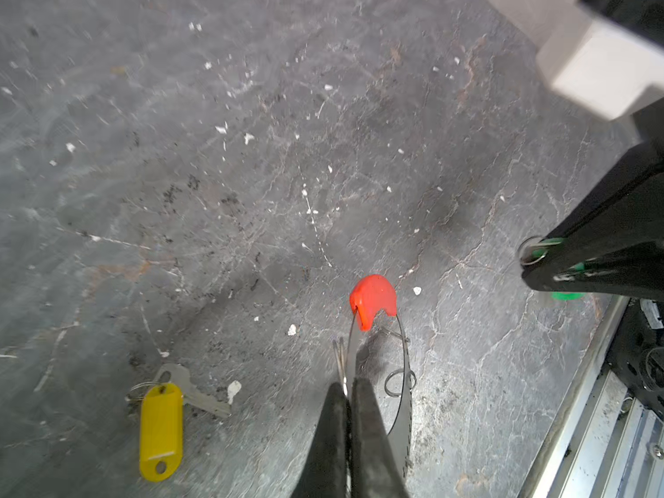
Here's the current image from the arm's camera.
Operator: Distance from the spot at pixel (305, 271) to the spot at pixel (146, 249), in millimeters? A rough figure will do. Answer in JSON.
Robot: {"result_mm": 118}
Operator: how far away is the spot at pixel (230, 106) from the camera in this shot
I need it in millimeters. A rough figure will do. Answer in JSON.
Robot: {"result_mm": 289}
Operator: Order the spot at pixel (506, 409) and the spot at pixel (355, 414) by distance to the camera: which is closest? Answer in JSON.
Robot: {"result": "spot at pixel (355, 414)"}
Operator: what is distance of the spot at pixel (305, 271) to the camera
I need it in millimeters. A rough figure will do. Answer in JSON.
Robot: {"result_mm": 249}
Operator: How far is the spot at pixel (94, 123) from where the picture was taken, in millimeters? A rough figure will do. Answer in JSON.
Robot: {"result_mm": 255}
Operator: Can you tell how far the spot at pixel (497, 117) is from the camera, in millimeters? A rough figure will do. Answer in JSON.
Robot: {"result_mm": 370}
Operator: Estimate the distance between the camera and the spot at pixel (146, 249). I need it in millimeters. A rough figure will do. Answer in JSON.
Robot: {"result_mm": 230}
